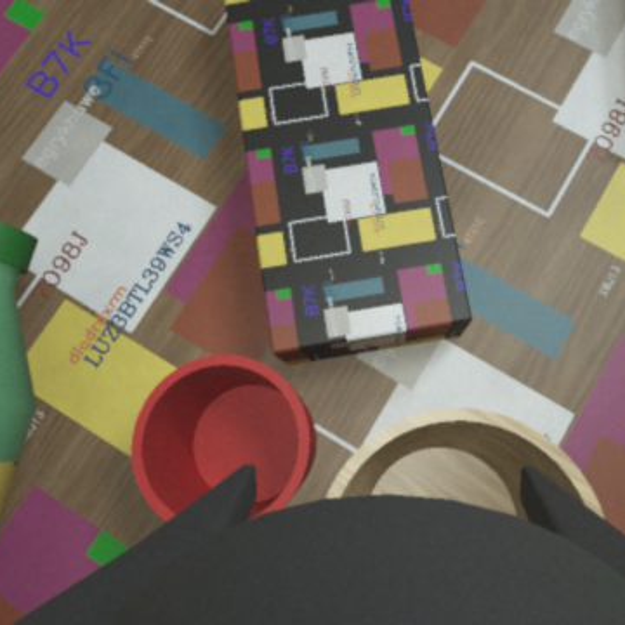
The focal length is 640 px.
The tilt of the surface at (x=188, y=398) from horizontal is 87°.
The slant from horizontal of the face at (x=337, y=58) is 0°.
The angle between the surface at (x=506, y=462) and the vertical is 10°.
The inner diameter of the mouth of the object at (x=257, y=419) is 5cm.
